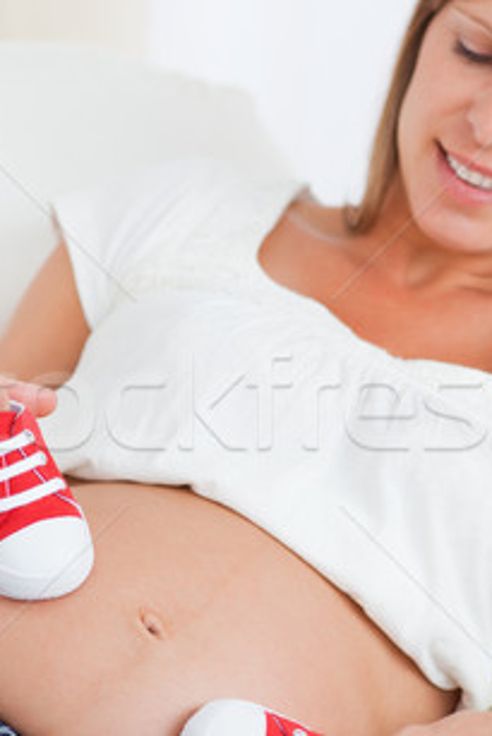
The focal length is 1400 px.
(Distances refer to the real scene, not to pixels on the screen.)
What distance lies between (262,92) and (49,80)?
932mm

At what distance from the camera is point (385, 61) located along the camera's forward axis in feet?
7.55

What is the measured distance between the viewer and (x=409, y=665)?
1.01 meters

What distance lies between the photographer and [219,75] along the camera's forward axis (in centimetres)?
237

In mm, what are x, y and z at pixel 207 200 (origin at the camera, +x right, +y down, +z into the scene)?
(-34, -146, 1227)

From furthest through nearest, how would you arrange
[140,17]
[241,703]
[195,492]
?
1. [140,17]
2. [195,492]
3. [241,703]

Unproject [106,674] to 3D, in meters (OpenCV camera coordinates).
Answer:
(-0.09, 0.19, 0.88)

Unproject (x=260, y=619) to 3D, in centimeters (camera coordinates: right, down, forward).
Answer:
(1, 17, 93)

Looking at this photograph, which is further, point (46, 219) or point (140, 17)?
point (140, 17)

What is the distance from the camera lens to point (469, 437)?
3.44 ft

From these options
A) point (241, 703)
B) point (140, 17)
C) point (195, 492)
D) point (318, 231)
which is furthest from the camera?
point (140, 17)

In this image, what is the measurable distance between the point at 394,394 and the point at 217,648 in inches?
10.4

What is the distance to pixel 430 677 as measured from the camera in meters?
1.01

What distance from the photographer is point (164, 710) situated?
34.3 inches

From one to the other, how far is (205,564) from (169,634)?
0.21 feet

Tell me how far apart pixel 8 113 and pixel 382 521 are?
0.64m

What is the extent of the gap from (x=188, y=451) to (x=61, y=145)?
1.68 ft

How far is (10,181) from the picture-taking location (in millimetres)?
1358

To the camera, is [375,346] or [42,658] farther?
[375,346]

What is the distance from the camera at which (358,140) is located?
233 cm

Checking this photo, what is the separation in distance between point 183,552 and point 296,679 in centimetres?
12

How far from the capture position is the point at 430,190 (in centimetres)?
116

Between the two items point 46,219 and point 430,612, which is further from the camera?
point 46,219
